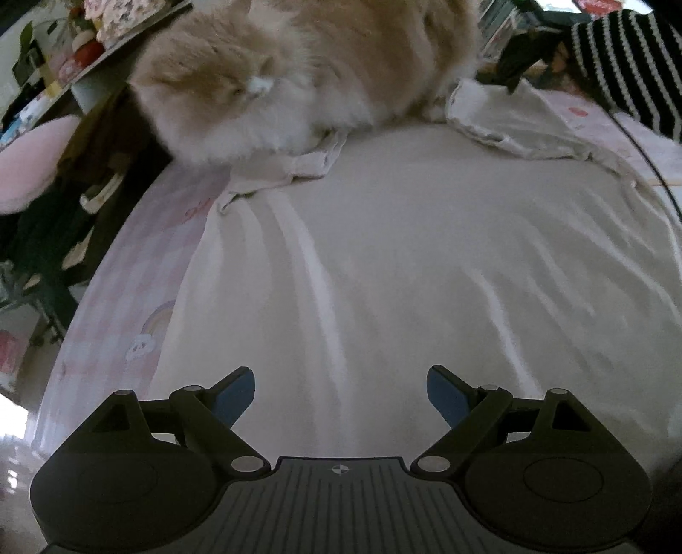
> Which is closest to the camera between the point at 201,261 and the cream garment at 405,255?
the cream garment at 405,255
> Find the depth of the pink checked sheet at 141,277. Report lengths in cm.
29.7 cm
> Along the viewing direction, how far away is the point at 300,91 in cm?
28.6 cm
> What distance is there between the point at 369,389 and the cream garment at 405,255 in cm?
10.4 cm
> Estimate the camera's range to the point at 489,359. Report lengths in cm.
16.9 cm
> Need the farther of the point at 388,31 and the point at 222,430 from the camera.
the point at 388,31
